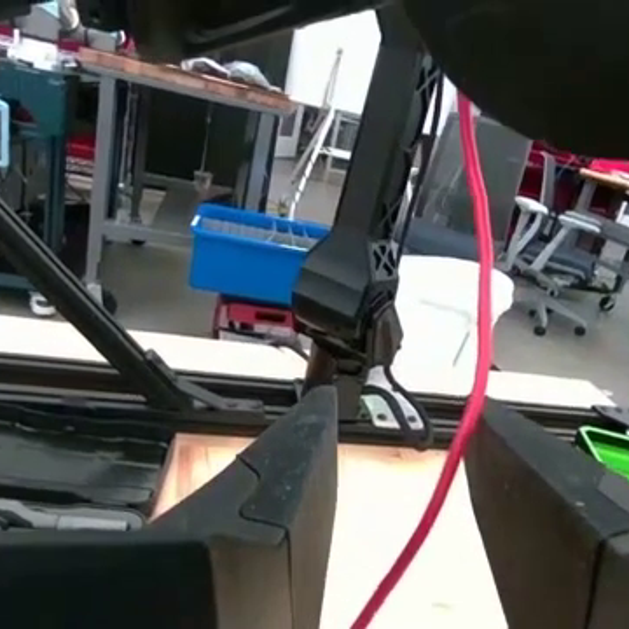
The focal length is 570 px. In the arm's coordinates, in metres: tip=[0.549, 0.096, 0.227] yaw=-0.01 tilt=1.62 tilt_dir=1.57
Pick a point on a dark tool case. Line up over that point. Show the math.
Dark tool case: pixel (11, 470)
Going straight down, the gripper lands: below the image
Error right in the image ≈ -0.208 m
Error up in the image ≈ 0.231 m
Image right, in the arm's axes = (cos(yaw), sin(yaw)) = (cos(-0.01), sin(-0.01)) = (1.000, -0.010)
Image up, in the arm's axes = (-sin(yaw), cos(yaw)) = (0.010, 1.000)
Move = error right × image right + error up × image up = -0.208 × (1.000, -0.010) + 0.231 × (0.010, 1.000) = (-0.206, 0.233) m
Goal = tip + move = (0.549, 0.096) + (-0.206, 0.233) = (0.343, 0.329) m
Length of the move = √((-0.206)² + 0.233²) = 0.311 m
Lined up to begin with (within 0.02 m)? 0.311 ≥ 0.02, so no
